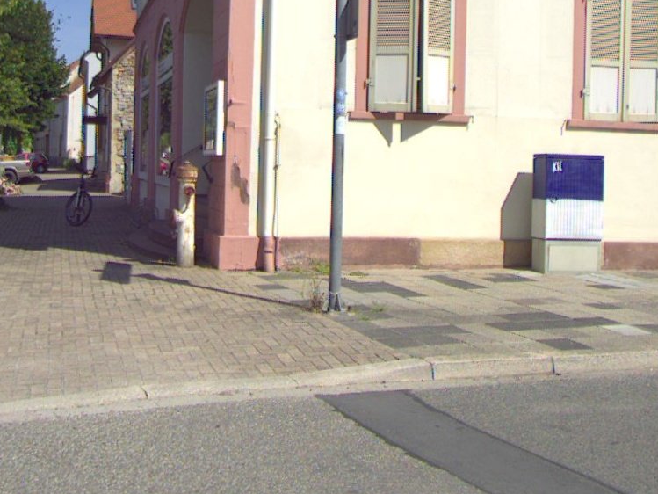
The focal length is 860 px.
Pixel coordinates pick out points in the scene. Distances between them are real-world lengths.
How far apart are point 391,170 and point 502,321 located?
3627 mm

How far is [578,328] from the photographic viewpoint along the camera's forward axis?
7.35 m

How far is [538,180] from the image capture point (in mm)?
10766

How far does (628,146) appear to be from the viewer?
457 inches

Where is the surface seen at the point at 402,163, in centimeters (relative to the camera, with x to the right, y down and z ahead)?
(87, -99, 1068)

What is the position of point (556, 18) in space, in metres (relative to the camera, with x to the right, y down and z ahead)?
(2.81, -2.76, 11.12)

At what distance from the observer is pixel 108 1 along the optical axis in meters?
37.3

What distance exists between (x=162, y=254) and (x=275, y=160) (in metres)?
1.82

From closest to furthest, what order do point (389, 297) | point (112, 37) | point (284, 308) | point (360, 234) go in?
point (284, 308)
point (389, 297)
point (360, 234)
point (112, 37)

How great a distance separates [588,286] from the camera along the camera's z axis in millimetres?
9595

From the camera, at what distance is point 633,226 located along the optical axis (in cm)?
1174

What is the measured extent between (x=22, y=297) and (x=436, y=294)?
3.86m

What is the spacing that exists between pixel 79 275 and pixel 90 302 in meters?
1.34

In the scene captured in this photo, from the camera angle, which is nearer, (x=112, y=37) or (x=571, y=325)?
(x=571, y=325)

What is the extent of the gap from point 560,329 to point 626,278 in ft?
10.5

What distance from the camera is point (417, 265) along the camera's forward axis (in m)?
10.4

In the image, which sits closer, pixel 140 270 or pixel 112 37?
pixel 140 270

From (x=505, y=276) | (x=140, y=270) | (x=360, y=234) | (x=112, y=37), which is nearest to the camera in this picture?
(x=140, y=270)

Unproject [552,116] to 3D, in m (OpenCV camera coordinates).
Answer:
(2.75, -1.59, 11.24)

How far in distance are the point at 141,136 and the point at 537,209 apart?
44.1 ft

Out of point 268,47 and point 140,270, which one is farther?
point 268,47

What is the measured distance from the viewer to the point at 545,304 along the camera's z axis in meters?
8.18

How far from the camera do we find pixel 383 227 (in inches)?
423
